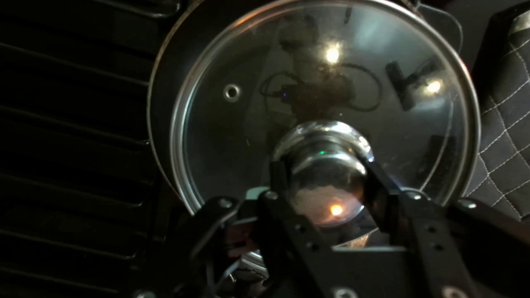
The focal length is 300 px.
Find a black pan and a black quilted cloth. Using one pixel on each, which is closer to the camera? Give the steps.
Black pan: at (163, 107), depth ≈ 18.9 cm
Black quilted cloth: at (504, 124), depth ≈ 27.7 cm
Depths: 18.9 < 27.7
Closer: black pan
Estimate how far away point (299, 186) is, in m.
0.15
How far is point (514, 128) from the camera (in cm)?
28.0
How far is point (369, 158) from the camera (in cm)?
16.2
